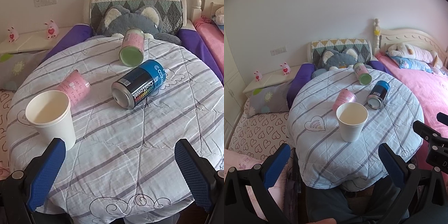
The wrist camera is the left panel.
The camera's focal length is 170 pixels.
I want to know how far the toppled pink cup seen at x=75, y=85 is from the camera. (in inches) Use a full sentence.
From the lens, the toppled pink cup seen at x=75, y=85 is about 12.5 in away.
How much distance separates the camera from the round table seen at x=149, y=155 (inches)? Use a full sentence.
Measured from the camera, the round table seen at x=149, y=155 is 10.3 in away.
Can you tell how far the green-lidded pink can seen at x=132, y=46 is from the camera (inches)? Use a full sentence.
The distance between the camera and the green-lidded pink can seen at x=132, y=46 comes out to 15.6 in.
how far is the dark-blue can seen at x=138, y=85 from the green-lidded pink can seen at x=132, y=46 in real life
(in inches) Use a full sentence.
The green-lidded pink can seen at x=132, y=46 and the dark-blue can seen at x=138, y=85 are 5.7 in apart.
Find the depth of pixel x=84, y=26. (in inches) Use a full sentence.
Seen from the camera, pixel x=84, y=26 lies at a depth of 41.3 in.
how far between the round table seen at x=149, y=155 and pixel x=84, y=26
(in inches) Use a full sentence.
The distance of the round table seen at x=149, y=155 from pixel x=84, y=26 is about 41.8 in.
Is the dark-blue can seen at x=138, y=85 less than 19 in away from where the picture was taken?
Yes.
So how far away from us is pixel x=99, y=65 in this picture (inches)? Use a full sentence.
The image puts pixel x=99, y=65 at a depth of 17.8 in.
